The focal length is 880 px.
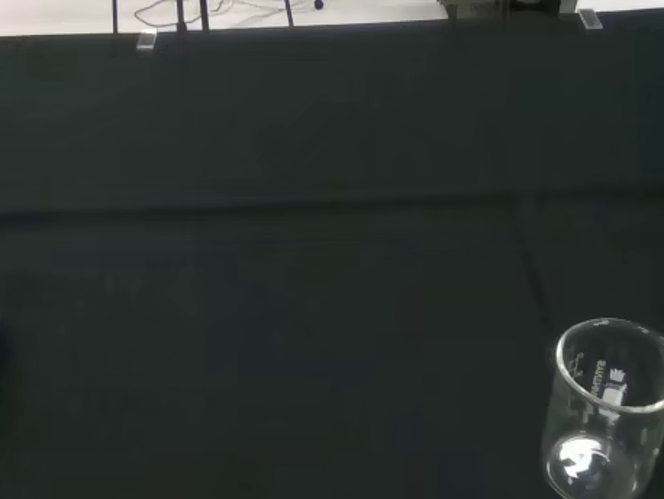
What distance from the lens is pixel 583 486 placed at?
517 millimetres

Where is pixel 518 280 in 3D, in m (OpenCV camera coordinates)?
(0.142, 0.024, 0.676)

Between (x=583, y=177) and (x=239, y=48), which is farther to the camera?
(x=239, y=48)

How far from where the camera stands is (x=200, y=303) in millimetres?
664

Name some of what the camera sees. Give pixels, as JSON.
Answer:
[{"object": "beaker", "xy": [609, 412]}]

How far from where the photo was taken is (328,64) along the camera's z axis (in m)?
0.938

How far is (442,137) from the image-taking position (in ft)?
2.717

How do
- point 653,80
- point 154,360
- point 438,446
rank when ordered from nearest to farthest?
1. point 438,446
2. point 154,360
3. point 653,80

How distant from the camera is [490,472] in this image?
544 mm

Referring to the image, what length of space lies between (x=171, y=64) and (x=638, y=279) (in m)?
0.533

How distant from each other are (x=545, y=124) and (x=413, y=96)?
0.133m

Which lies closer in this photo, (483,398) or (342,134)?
(483,398)

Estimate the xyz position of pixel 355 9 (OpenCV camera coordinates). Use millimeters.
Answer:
(71, -710, 2616)

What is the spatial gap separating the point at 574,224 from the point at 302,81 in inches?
13.04

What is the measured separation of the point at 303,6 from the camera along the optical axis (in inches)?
103.84

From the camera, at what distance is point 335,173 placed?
2.583ft

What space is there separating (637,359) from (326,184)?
0.339m

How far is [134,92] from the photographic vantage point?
2.960 feet
